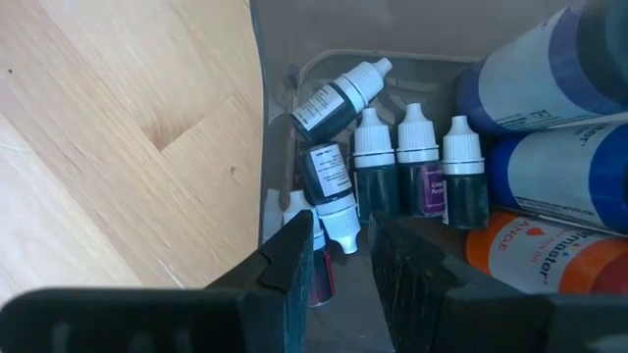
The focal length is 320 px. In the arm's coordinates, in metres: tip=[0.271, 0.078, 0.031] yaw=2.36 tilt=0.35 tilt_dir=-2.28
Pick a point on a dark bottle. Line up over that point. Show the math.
Dark bottle: at (328, 112)
Where the gripper would land: (340, 219)
Gap right in the image ≈ -0.005 m
Gap up in the image ≈ 0.043 m
Image right, in the arm's axes = (cos(yaw), sin(yaw)) = (cos(2.36), sin(2.36)) = (-0.710, 0.704)
Image up, in the arm's axes = (-sin(yaw), cos(yaw)) = (-0.704, -0.710)
Move = gap right × image right + gap up × image up = -0.005 × (-0.710, 0.704) + 0.043 × (-0.704, -0.710) = (-0.027, -0.034) m
New position = tip + move = (0.271, 0.078) + (-0.027, -0.034) = (0.244, 0.044) m
Distance to move = √((-0.027)² + (-0.034)²) = 0.043 m
Lined up before moving (within 0.02 m)? 0.043 ≥ 0.02, so no
